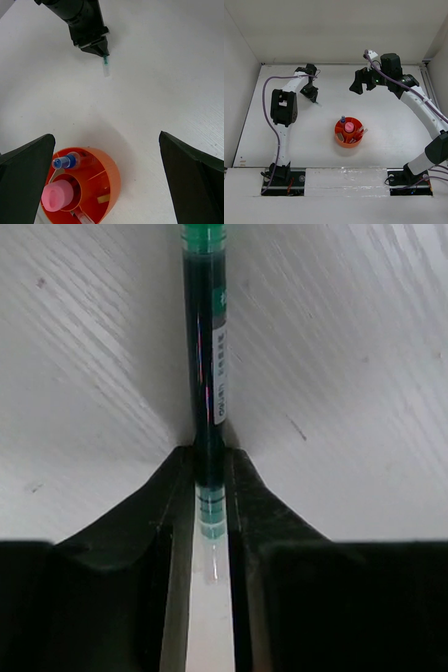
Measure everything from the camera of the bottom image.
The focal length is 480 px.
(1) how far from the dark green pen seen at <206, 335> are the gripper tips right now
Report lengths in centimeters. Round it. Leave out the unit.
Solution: 5
